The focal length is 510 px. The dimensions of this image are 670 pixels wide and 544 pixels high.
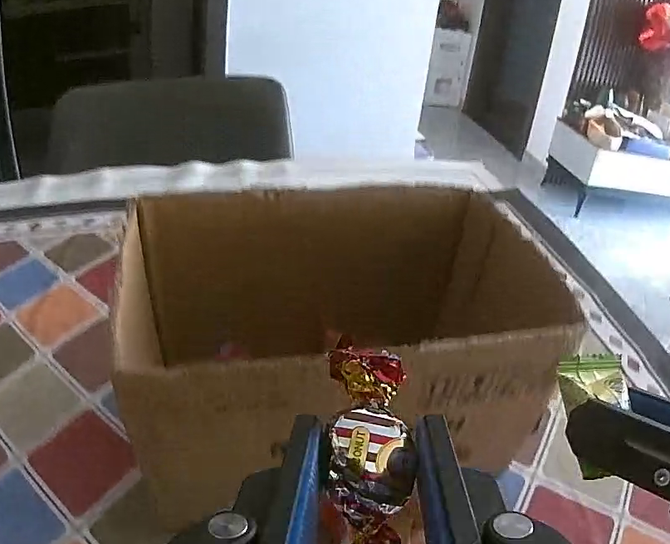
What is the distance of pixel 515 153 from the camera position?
9.809ft

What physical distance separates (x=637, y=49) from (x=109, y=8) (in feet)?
10.15

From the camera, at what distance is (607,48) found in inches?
86.83

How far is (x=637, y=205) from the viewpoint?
2590 millimetres

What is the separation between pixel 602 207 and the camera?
2.48m

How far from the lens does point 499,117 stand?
3.30 meters

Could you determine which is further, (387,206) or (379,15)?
(379,15)

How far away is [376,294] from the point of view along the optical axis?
1.247ft

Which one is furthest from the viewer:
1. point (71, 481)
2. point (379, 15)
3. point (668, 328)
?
point (668, 328)

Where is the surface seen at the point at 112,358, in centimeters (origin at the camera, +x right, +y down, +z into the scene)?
(-9.0, 3.4, 19.0)

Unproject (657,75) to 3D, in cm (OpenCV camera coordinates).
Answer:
(171.2, -109.8, 221.5)

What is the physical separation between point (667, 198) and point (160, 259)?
2.85 meters

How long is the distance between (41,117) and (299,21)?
234.5cm

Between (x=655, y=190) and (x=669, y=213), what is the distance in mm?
407

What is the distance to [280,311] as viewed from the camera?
0.37 metres

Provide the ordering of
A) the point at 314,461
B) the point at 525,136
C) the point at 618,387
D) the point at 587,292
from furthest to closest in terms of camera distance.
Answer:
the point at 525,136, the point at 587,292, the point at 618,387, the point at 314,461

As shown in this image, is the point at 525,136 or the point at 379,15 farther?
the point at 525,136

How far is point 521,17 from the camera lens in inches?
115.35

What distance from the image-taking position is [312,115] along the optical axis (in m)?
1.47

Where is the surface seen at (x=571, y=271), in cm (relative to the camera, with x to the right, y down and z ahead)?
(27.6, -0.3, 55.3)

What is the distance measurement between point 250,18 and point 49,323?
1.12 meters

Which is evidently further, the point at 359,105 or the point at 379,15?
the point at 359,105

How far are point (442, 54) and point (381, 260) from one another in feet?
11.45
